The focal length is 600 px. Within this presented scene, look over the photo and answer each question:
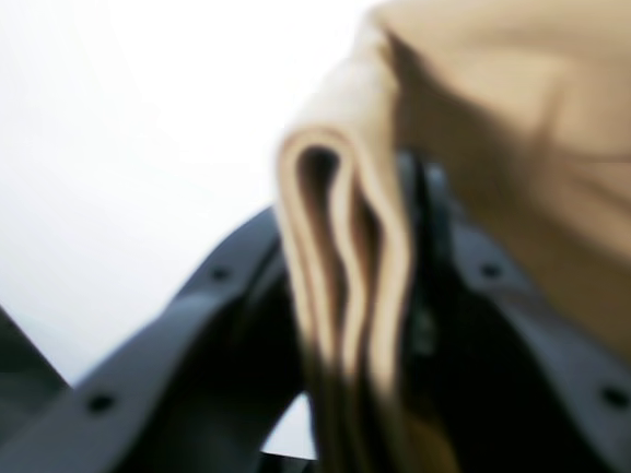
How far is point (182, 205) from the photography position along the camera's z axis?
0.736 feet

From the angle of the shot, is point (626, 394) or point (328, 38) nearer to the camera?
point (626, 394)

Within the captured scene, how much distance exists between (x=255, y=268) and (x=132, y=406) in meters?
0.031

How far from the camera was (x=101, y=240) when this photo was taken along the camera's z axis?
0.882 feet

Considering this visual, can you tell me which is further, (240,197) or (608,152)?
(240,197)

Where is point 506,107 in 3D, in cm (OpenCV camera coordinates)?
(3.9, -2.6, 11.6)

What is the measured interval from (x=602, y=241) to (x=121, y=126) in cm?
15.9

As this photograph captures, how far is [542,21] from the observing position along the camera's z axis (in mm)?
105

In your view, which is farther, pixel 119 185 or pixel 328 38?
pixel 119 185

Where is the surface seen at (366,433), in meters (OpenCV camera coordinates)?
(0.008, 0.028, 0.087)

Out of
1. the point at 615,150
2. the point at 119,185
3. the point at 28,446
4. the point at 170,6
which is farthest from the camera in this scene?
the point at 119,185

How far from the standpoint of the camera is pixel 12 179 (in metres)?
0.268

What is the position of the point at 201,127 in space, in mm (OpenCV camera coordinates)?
(-35, -35, 191)

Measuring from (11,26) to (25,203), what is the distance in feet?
0.323

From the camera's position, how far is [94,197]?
0.247 meters

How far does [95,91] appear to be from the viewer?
0.203 meters

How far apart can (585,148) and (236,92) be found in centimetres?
10.1

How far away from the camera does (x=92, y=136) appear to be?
0.221 m

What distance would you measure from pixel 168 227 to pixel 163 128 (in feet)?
0.162

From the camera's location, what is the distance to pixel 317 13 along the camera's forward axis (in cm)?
14.3

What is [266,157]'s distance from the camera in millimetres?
187

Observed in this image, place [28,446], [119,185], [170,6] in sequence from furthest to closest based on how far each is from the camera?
[119,185], [170,6], [28,446]
